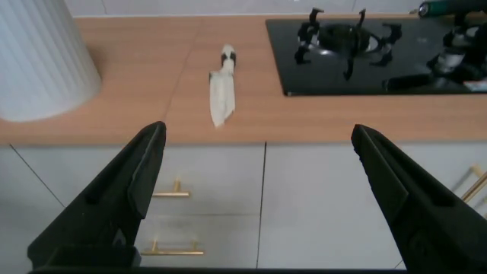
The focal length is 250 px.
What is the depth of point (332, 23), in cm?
66.6
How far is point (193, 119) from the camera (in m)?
0.359
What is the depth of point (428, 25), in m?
0.659
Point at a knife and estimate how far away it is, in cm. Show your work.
Pixel: (221, 86)
Edge pixels: (209, 85), (233, 86)
Apparent size = √((233 - 209)² + (86 - 85)²) = 24 px
Actual size ≈ 4.1 cm
Depth = focal length · actual size / apparent size = 250 · 4.1 / 24 = 42.7 cm
